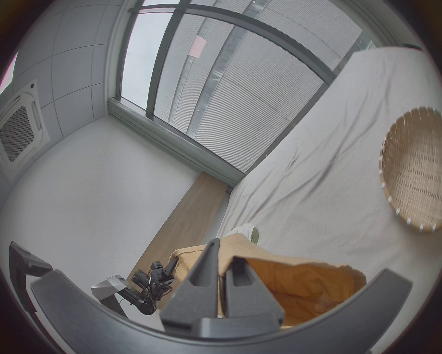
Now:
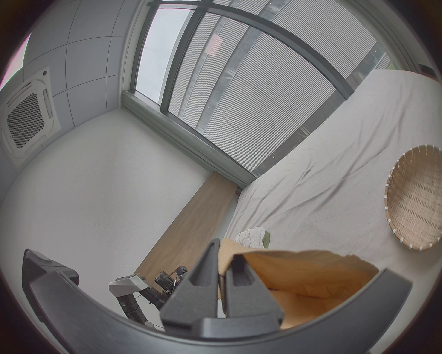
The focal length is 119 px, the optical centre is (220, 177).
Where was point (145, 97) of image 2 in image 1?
[130, 103]
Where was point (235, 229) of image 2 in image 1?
[226, 228]
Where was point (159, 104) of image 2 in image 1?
[144, 109]
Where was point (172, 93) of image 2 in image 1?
[155, 97]
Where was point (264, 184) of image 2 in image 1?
[252, 180]
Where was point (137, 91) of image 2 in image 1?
[122, 98]
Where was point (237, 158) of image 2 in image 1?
[225, 157]
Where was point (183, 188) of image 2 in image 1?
[172, 191]
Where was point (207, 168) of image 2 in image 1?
[196, 170]
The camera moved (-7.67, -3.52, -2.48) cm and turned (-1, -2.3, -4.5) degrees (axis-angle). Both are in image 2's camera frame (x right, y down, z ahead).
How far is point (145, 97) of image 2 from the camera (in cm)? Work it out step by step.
Match in image 1: (130, 103)
Lens distortion: too large to triangulate
Estimated depth ~ 152.7 cm
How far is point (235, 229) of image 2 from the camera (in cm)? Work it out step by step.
Match in image 1: (226, 228)
Lens distortion: small
Without the rotation = (226, 228) rotated by (1, 2.3, 4.5) degrees = (227, 226)
Shift in x = 227 - 235 = -8 px, too small to triangulate
Estimated depth ~ 101.1 cm
